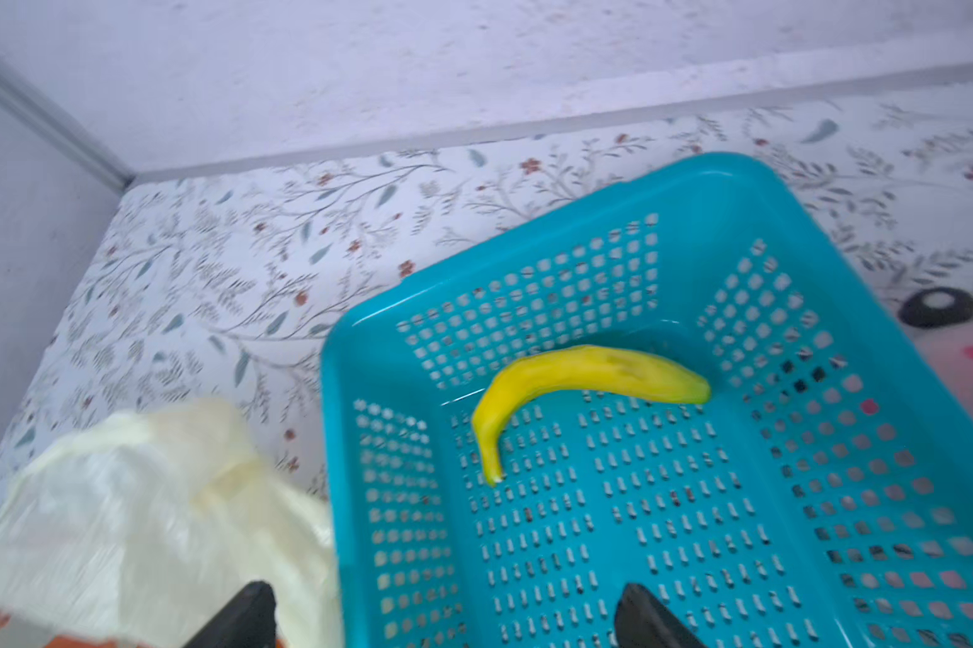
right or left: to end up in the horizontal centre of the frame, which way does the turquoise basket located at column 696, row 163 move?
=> left
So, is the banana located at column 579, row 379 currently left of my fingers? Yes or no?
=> no
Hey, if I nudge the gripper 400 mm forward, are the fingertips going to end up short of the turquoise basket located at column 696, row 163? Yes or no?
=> no
